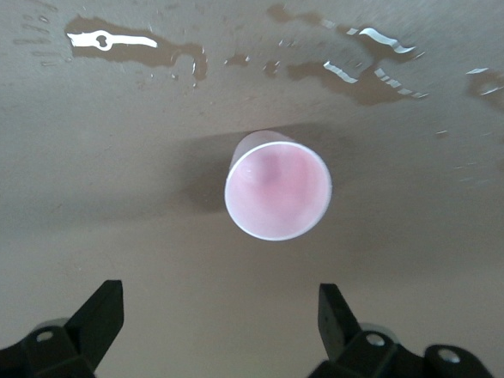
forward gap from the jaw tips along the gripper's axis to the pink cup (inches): 6.3
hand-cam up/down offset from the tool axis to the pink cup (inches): 1.6 up
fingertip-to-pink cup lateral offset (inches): 1.8 right
